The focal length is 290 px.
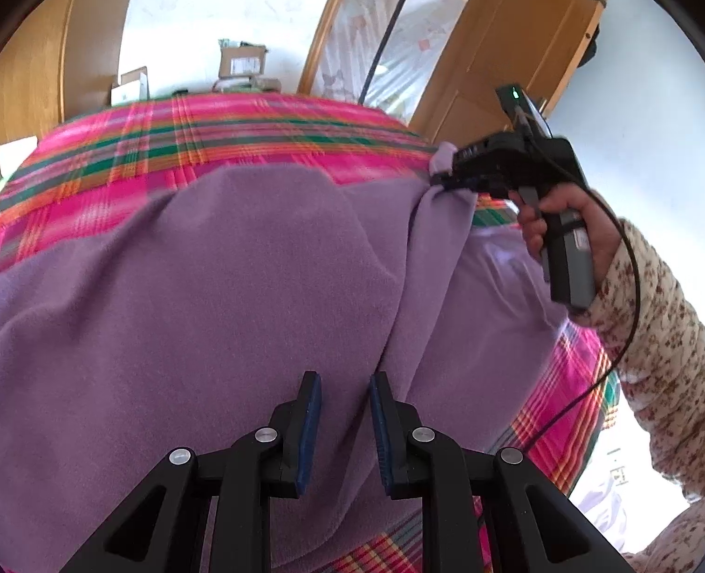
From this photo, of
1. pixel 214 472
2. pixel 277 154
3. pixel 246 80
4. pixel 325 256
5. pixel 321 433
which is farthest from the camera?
pixel 246 80

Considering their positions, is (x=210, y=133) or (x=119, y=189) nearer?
(x=119, y=189)

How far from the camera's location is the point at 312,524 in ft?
0.283

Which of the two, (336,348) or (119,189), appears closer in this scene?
(336,348)

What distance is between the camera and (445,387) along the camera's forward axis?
15.9cm

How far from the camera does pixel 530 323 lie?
0.753ft

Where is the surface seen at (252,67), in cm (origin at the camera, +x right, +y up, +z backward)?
(-43.0, 97.4, -93.6)

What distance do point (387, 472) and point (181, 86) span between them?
5.210 ft

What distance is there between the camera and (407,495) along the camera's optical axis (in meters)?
0.062

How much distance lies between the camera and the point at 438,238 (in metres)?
0.238

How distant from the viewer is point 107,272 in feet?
0.382

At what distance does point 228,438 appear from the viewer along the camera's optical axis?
100 millimetres

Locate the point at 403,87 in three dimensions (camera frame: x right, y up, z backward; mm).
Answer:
(342, 1341, -1572)

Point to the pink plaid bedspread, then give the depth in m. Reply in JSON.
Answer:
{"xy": [238, 134], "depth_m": 0.306}

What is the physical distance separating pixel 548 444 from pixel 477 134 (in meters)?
1.380

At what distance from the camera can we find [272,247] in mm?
158

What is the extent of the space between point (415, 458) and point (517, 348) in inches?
6.93

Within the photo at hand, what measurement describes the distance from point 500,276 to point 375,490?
0.234 meters
